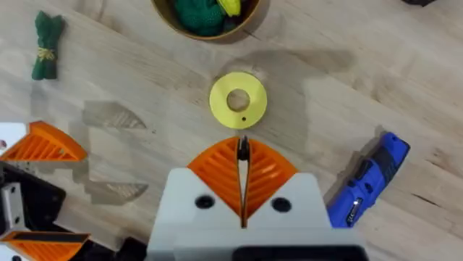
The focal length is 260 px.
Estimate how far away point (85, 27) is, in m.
0.40
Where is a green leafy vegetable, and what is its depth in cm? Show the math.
Position in the image: (47, 44)
Opposite edges: (46, 78), (50, 15)
Size in pixels = √((50 - 46)² + (78 - 15)²) = 63 px
Physical size ≈ 9.2 cm
Distance from the camera = focal length × physical size / size in pixels = 260 × 9.2 / 63 = 38.0 cm
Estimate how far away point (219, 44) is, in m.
0.41
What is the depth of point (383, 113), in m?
0.42
